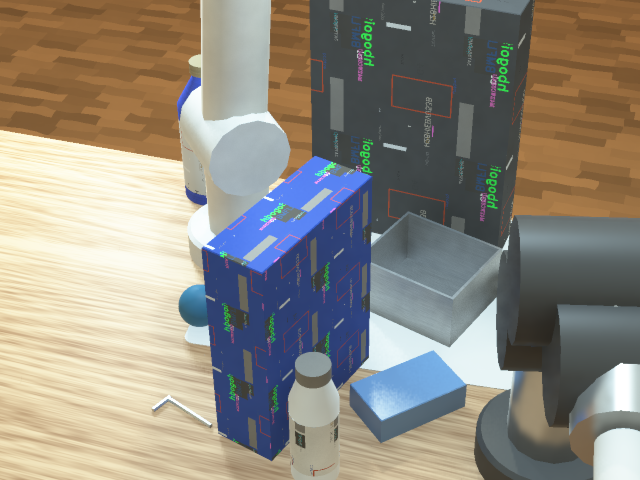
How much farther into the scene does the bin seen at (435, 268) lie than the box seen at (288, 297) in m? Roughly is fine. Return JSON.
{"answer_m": 0.29}

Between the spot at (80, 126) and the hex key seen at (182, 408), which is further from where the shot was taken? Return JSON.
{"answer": "spot at (80, 126)"}

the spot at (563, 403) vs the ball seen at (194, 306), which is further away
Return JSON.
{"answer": "ball seen at (194, 306)"}

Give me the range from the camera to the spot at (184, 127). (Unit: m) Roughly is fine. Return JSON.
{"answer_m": 1.21}

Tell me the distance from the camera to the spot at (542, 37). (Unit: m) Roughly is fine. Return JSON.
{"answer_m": 3.34}

